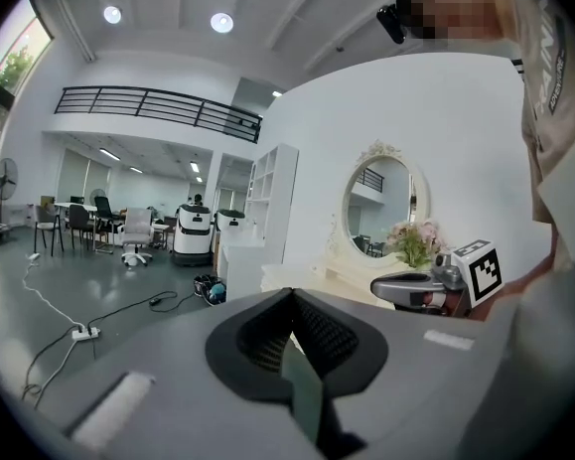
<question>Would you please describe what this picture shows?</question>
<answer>It is a wide-angle view past dark gripper jaws into a bright, high-ceilinged room with an ornate oval mirror, pink flowers, white shelves, office chairs, cables on the floor and a railed upper level, with part of a person at the right edge.</answer>
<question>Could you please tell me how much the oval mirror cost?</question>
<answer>I'm sorry, but the mirror's price can't be told from this photo.</answer>
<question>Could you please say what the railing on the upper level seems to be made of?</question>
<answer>The railing appears to be made of dark-painted metal.</answer>
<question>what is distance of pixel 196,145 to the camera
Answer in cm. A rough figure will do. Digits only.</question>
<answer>258</answer>
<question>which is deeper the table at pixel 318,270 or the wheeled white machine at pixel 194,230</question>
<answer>wheeled white machine</answer>
